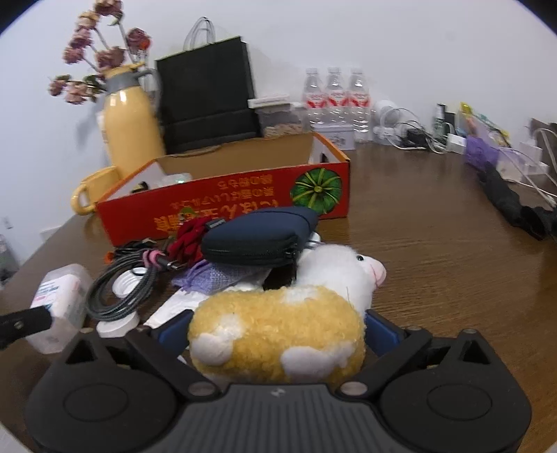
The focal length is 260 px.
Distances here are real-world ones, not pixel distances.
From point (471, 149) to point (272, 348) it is 63.0 cm.
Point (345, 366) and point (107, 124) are 64.4 cm apart.
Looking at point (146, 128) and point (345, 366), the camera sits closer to point (345, 366).
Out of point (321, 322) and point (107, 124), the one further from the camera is point (107, 124).
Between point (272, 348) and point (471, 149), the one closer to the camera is point (272, 348).
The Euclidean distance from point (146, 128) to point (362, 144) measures 55.6 cm.
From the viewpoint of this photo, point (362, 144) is 64.5 cm away.
